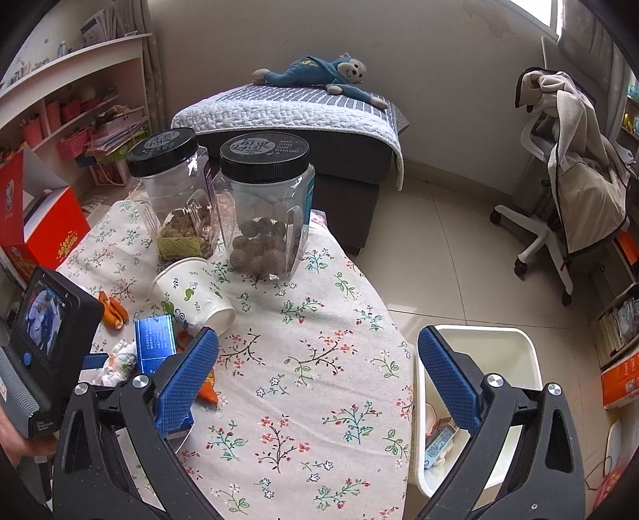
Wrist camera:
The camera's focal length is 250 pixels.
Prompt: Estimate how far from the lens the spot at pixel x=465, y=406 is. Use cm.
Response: 6.3 centimeters.

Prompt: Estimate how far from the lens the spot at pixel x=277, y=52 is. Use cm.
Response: 74.9 centimeters.

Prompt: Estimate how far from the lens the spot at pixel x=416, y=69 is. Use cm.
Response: 72.3 centimeters.

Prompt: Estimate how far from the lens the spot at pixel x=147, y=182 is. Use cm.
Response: 21.2 centimeters.

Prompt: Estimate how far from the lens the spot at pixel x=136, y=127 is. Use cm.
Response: 80.7 centimeters.

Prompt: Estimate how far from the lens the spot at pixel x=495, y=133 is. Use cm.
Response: 82.1 centimeters.

